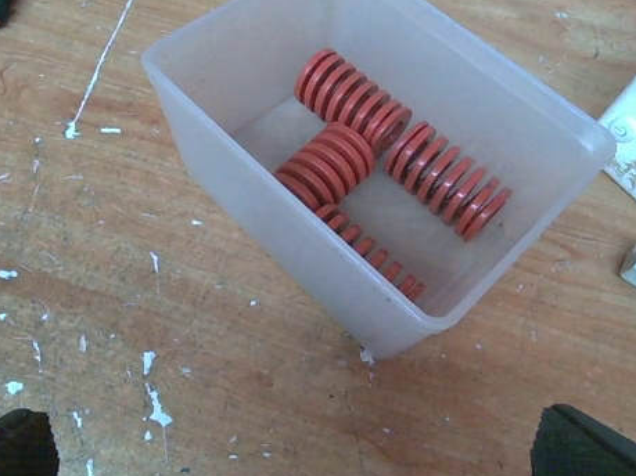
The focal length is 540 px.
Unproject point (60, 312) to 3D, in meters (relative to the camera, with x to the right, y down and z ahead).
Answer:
(-0.107, 0.031, 0.216)

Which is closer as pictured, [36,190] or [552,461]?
[552,461]

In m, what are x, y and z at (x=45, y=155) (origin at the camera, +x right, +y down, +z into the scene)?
(-0.131, -0.039, 0.250)

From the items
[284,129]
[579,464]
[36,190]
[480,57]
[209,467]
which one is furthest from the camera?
[284,129]

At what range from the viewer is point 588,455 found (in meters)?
0.08

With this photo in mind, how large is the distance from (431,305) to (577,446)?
5.99 inches

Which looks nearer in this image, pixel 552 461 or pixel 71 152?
pixel 552 461

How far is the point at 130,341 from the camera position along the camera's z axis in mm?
214

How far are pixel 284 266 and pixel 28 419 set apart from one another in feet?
0.50

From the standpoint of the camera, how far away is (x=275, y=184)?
0.17m

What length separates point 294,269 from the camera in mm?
223

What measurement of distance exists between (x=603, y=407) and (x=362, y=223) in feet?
0.41

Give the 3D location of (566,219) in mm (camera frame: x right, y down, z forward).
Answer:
(121, -9, 268)

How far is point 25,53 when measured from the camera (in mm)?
278

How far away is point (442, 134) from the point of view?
0.828 feet

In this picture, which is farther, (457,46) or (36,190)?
(36,190)

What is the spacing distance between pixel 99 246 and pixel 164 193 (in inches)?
1.52

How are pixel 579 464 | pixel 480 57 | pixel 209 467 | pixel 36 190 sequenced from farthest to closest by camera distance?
pixel 36 190
pixel 480 57
pixel 209 467
pixel 579 464

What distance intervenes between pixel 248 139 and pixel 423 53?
91 mm

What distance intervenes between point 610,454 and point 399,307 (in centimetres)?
8.7

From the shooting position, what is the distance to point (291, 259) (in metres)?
0.22

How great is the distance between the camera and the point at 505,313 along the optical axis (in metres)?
0.24

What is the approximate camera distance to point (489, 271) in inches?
6.63
